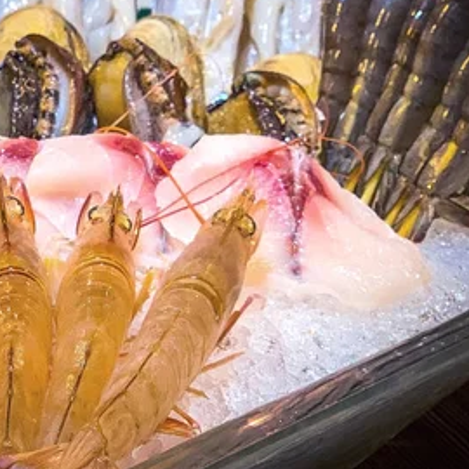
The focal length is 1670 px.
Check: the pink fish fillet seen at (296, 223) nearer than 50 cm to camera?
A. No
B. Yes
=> A
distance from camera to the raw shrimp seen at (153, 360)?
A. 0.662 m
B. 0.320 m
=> A
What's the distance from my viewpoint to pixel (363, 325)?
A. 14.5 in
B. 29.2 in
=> B
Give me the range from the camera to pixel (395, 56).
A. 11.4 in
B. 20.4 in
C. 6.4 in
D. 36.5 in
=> D
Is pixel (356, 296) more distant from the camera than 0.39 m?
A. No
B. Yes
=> B
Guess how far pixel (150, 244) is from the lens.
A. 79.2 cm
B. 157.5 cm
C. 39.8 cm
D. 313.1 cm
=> A
